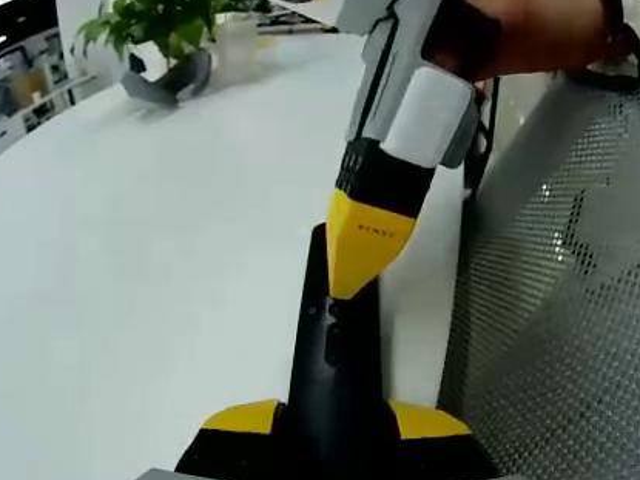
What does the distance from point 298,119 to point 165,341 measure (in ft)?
0.99

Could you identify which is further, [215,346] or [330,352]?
[215,346]

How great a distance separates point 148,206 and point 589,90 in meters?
0.33

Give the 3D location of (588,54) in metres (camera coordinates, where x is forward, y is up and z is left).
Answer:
(0.101, 0.094, -0.133)

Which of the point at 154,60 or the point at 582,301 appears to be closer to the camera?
the point at 582,301

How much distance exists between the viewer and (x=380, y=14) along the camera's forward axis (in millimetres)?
115

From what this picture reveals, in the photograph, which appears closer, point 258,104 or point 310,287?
point 310,287

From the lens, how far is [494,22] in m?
0.09

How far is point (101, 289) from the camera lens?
183mm

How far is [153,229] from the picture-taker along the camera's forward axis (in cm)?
22.8

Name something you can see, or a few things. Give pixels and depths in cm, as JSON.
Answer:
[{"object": "remote", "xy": [335, 398], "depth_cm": 10.6}, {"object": "potted plant", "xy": [165, 16], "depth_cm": 44.6}, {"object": "broad white table", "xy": [107, 290], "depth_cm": 18.1}]

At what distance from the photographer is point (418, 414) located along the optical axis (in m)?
0.09

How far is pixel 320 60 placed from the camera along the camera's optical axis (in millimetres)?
685

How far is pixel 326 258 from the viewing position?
0.17 m

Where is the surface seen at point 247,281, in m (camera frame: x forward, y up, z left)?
(0.183, -0.024, 0.042)

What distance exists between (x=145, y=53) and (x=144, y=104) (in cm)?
10.9

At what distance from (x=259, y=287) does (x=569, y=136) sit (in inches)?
7.77

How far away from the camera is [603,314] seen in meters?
0.09
